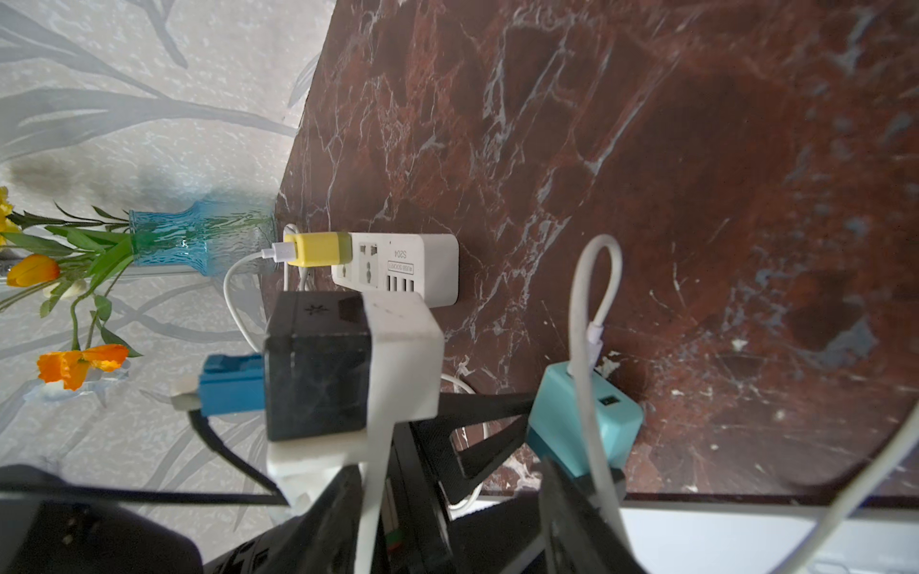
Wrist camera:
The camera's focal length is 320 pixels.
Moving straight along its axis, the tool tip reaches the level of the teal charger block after four centimetres.
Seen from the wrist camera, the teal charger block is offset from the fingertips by five centimetres right.
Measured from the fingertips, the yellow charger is twenty-two centimetres away.
